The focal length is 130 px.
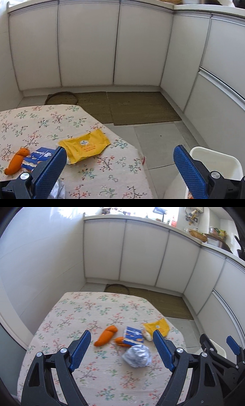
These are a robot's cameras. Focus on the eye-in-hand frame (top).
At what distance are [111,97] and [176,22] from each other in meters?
0.765

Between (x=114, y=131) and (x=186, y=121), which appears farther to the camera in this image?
(x=186, y=121)

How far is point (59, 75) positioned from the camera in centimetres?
90.2

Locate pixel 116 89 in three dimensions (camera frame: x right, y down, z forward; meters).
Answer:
(-0.044, -0.082, 1.094)

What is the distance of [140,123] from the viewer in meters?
0.817

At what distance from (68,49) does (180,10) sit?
818 millimetres

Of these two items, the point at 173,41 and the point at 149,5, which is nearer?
the point at 149,5

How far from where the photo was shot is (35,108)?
414 mm

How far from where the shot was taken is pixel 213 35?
1.637ft

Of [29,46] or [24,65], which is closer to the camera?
[29,46]

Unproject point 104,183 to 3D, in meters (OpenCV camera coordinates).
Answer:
(-0.040, 0.181, 0.244)

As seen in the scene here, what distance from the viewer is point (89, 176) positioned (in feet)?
0.846

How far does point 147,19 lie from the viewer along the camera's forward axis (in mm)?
806

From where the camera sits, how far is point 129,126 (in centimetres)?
78.7

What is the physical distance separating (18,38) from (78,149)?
0.923 meters

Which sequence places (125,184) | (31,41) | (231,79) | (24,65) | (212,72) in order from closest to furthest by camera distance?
1. (125,184)
2. (231,79)
3. (212,72)
4. (31,41)
5. (24,65)

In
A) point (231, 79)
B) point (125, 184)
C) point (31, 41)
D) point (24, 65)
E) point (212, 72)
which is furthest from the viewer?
point (24, 65)

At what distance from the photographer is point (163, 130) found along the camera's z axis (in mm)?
788

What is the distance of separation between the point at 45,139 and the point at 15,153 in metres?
0.104

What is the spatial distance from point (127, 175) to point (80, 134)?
177 millimetres

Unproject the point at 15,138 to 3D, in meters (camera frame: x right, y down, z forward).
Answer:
(-0.322, 0.108, 0.294)

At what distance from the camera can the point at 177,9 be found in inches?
28.36

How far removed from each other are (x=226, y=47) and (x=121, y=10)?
2.177 ft
